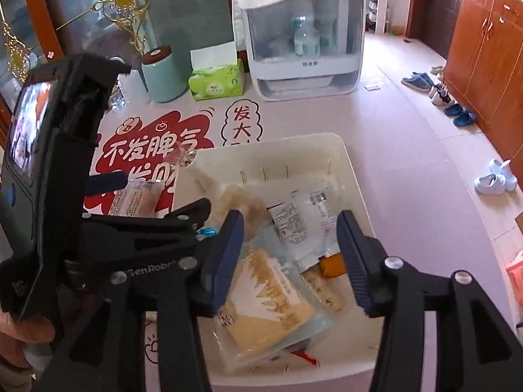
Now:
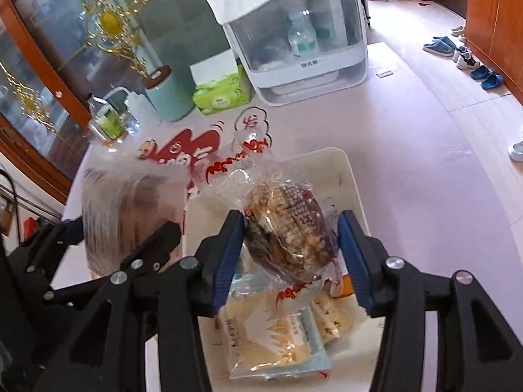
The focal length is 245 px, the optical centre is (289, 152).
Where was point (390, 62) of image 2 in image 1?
[378, 78]
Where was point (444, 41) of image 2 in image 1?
[422, 77]
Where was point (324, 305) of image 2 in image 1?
[316, 283]
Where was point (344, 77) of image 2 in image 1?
[335, 85]
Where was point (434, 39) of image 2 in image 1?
[413, 74]
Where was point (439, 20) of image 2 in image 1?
[420, 57]
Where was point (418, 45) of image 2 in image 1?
[398, 78]
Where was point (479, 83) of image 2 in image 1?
[451, 119]
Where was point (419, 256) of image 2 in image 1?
[403, 245]
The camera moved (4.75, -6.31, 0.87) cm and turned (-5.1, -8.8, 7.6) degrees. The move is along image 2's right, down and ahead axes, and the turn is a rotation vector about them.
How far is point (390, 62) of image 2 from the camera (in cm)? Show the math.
In image 1: (378, 78)
Lens distortion: too large to triangulate
Depth by eye ≈ 54.0 cm
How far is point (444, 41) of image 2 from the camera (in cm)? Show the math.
In image 1: (422, 77)
Lens distortion: too large to triangulate
Depth by eye ≈ 157.2 cm
